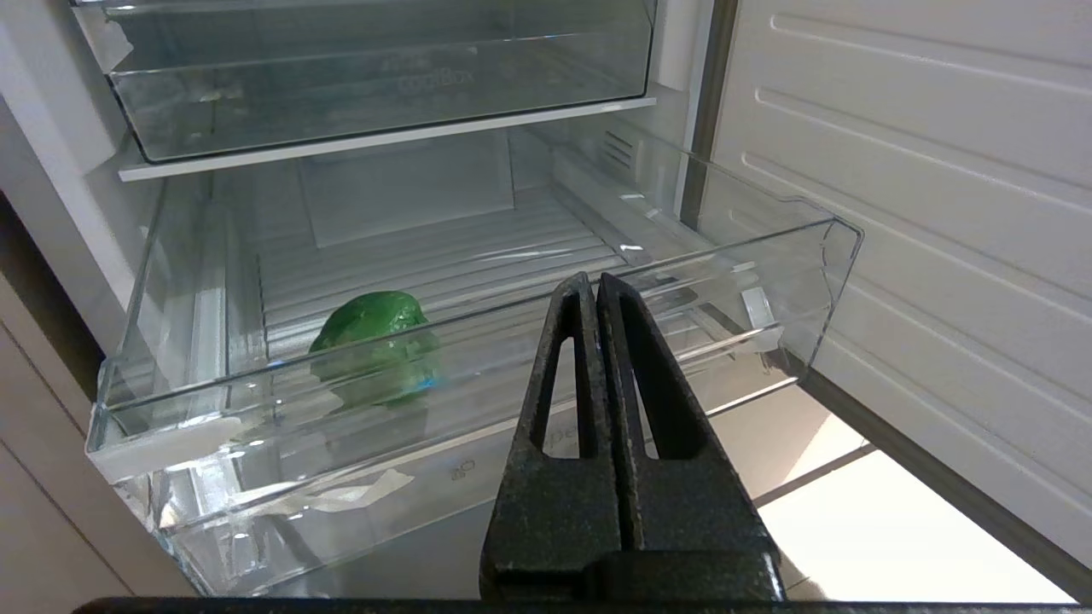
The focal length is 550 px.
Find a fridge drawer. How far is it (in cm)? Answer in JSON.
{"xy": [244, 73], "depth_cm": 37.4}
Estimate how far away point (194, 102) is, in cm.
36.5
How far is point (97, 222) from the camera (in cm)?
35.6
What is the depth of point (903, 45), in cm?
31.8
